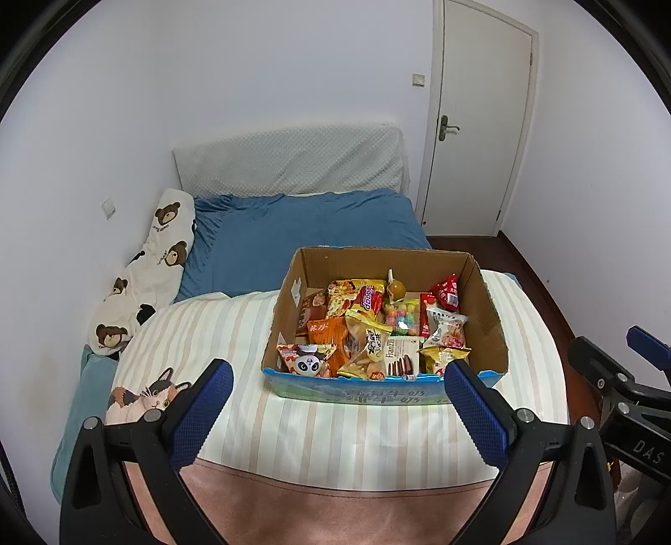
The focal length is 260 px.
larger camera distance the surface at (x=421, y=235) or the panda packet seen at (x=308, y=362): the surface at (x=421, y=235)
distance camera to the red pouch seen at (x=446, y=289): 446 millimetres
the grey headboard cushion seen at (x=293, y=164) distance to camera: 1414 millimetres
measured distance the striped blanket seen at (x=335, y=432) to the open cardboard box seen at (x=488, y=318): 290 millimetres
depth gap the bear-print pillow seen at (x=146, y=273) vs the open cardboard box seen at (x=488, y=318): 561 millimetres
